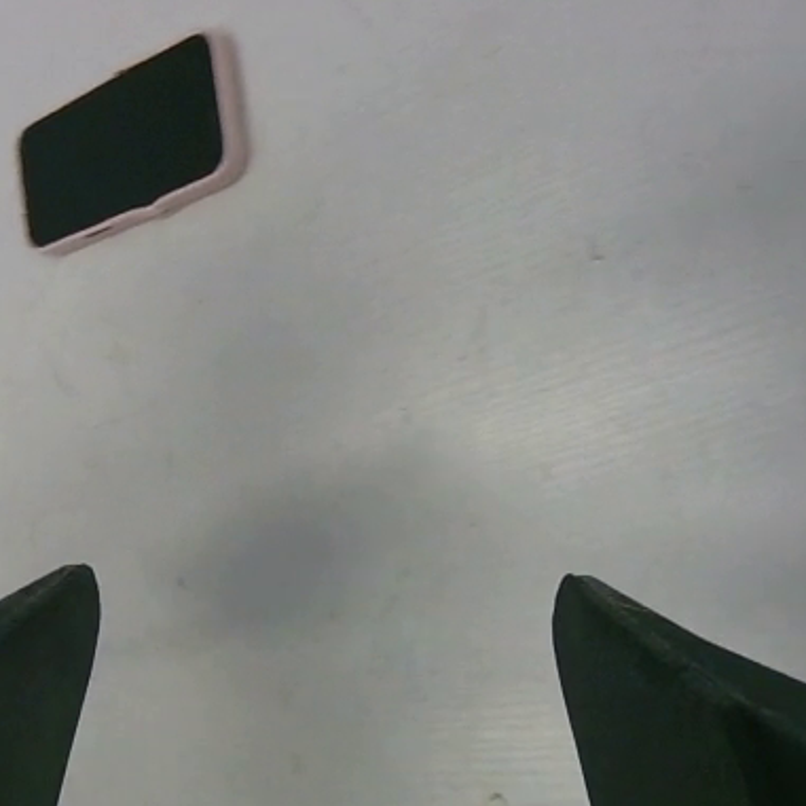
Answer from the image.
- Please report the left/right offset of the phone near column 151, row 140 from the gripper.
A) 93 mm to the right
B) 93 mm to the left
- B
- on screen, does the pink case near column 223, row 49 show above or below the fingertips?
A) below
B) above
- B
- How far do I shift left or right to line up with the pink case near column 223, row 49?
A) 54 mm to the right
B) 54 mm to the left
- B
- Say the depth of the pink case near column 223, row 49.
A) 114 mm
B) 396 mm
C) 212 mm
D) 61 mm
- B
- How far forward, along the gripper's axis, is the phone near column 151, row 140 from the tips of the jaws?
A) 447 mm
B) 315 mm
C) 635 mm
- B
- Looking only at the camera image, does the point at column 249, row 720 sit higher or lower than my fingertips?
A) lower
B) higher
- A
